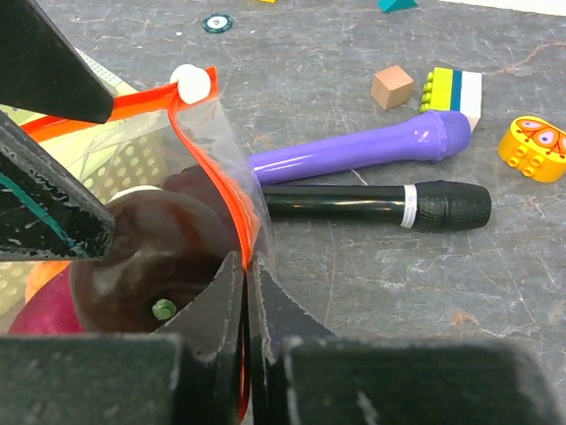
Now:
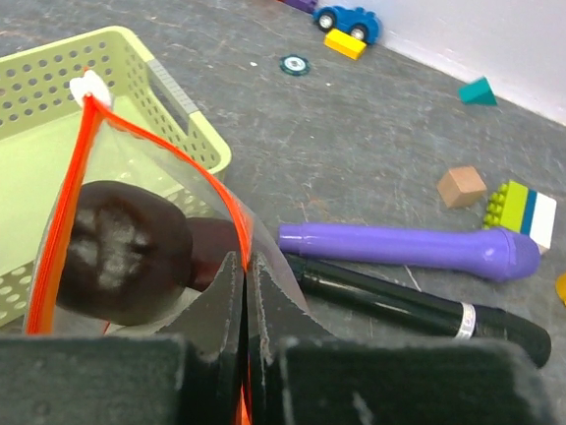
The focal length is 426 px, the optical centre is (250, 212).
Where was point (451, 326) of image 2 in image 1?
[397, 207]
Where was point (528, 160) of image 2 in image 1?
[455, 47]
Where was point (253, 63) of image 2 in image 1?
[178, 33]
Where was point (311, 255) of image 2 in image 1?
[262, 183]
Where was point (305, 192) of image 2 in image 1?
[248, 132]
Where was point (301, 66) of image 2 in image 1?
[223, 22]
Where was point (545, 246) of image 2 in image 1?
[476, 116]
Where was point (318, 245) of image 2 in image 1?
[265, 172]
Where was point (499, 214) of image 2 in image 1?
[429, 100]
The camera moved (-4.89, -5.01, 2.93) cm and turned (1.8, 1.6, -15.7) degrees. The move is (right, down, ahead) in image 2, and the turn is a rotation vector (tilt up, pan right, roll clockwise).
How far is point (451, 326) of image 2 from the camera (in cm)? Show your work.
Match in image 1: (397, 207)
Lens distortion: small
Without the rotation = (397, 207) rotated by (-1.8, -1.6, 15.7) degrees = (378, 258)
Shift in x = 378 - 451 = -73 px
Pixels from centre = 378 - 250 = 128 px
Depth = (focal length * move right - pixels from centre * move ahead) / shift = (426 * (-4.89) - 128 * 2.93) / (-73) = (-2083.14 - 375.04) / (-73) = -2458.18 / (-73) = 33.7 cm
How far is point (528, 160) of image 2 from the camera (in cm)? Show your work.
Match in image 1: (455, 47)
Lens distortion: small
Without the rotation = (455, 47) rotated by (-1.8, -1.6, 15.7) degrees = (473, 123)
Shift in x = 473 - 528 = -55 px
Pixels from centre = 473 - 250 = 223 px
Depth = (focal length * move right - pixels from centre * move ahead) / shift = (426 * (-4.89) - 223 * 2.93) / (-55) = (-2083.14 - 653.39) / (-55) = -2736.53 / (-55) = 49.8 cm
